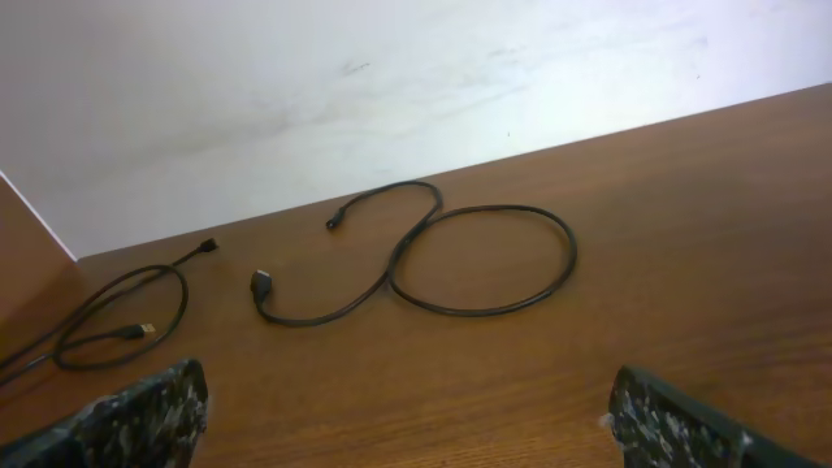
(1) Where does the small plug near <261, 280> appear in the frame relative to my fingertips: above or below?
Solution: above
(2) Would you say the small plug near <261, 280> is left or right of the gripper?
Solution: left
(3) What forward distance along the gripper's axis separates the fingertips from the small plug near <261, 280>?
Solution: 31.8 centimeters
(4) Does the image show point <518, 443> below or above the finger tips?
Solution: below
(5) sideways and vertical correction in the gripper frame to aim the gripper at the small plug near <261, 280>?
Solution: left: 16.8 centimeters and down: 17.3 centimeters
